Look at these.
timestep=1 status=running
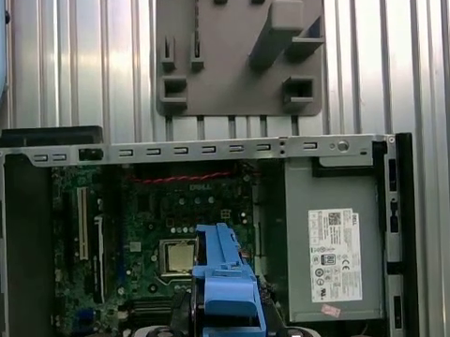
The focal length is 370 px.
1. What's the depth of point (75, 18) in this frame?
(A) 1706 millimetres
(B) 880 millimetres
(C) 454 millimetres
C
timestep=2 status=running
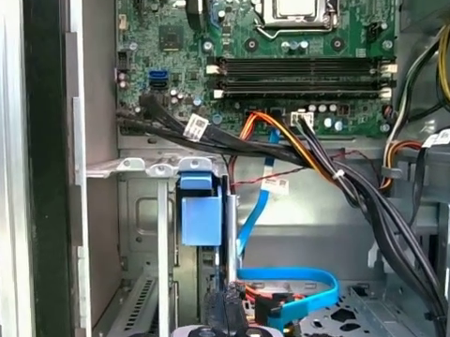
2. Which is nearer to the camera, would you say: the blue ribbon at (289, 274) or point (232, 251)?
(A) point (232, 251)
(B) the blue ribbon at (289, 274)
A
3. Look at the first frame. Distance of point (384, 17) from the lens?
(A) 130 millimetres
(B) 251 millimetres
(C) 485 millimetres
C
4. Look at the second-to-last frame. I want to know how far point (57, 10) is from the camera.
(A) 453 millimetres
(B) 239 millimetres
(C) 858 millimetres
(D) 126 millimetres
A
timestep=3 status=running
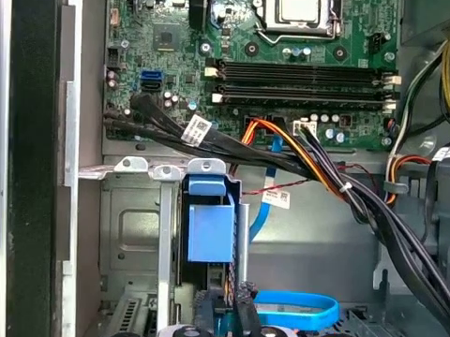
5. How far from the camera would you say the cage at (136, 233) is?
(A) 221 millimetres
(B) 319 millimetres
B
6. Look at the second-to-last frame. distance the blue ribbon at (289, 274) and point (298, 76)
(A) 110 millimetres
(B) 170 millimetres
B
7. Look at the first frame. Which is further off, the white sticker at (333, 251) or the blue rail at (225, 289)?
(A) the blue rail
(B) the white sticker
B
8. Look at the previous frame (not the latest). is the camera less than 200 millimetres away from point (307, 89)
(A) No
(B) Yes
A
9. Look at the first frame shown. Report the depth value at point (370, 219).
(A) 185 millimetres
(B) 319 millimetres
B
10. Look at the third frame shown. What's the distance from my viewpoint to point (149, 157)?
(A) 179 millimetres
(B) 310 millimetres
B
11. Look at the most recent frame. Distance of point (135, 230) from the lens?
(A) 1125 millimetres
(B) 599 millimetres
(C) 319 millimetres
C
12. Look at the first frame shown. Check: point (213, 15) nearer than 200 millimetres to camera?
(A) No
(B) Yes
A
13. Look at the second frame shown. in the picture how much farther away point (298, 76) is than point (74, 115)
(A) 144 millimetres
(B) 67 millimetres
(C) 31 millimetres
A
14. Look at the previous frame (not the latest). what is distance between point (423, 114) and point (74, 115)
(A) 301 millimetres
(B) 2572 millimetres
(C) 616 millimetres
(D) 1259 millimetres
A
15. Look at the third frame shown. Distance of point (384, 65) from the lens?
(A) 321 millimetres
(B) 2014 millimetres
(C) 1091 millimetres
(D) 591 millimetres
A
